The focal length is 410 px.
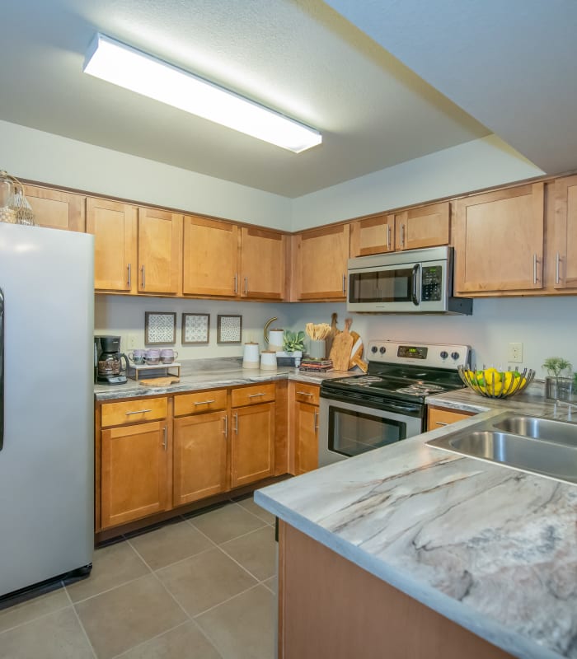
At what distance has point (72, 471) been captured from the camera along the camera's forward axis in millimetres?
1988

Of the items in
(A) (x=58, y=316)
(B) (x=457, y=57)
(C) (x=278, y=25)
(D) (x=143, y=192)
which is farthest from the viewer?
(D) (x=143, y=192)

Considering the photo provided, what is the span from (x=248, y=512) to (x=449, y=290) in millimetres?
1952

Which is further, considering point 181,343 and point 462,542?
point 181,343

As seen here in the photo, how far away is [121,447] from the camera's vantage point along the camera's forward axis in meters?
2.37

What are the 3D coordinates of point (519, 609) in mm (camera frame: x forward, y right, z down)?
(585, 329, 400)

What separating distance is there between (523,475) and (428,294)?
1606mm

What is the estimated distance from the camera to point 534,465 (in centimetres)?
144

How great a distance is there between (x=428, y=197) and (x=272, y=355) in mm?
1675

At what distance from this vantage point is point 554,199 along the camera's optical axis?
7.00 feet

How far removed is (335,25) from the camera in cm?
151

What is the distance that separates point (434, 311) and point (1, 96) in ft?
8.56

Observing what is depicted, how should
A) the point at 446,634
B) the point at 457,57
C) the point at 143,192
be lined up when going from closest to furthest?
1. the point at 446,634
2. the point at 457,57
3. the point at 143,192

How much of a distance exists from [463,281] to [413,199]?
0.68 m

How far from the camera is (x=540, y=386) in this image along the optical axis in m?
2.36

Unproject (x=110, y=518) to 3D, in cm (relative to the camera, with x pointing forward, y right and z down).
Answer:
(234, -101, 108)

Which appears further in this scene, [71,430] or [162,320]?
[162,320]

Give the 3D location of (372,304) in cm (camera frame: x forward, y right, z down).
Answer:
(288, 59, -18)

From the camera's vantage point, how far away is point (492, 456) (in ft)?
4.91

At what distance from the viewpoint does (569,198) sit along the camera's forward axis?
2.07 metres

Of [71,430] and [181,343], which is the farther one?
[181,343]

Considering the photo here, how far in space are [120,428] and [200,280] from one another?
1.18 metres

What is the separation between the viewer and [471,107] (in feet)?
5.11
